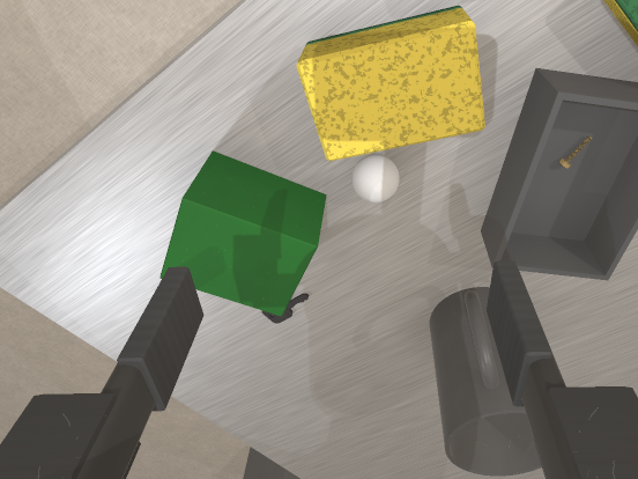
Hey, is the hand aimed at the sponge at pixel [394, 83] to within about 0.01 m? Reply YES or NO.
NO

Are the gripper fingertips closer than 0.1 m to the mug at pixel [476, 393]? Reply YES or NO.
NO

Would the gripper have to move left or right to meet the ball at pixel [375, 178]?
Right

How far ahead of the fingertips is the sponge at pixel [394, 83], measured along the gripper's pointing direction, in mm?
140 mm

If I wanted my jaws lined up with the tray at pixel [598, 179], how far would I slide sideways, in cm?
Right 16.2 cm

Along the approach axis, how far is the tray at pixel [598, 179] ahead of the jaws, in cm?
17.8 cm

